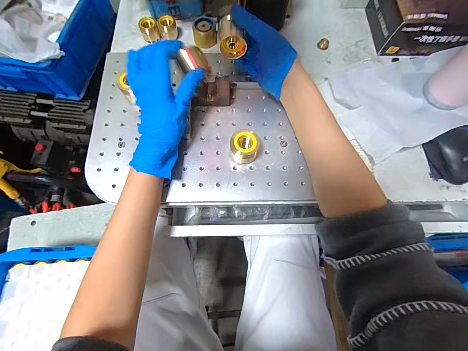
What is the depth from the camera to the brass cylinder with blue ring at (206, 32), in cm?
39.5
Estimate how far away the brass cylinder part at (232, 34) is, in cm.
31.1
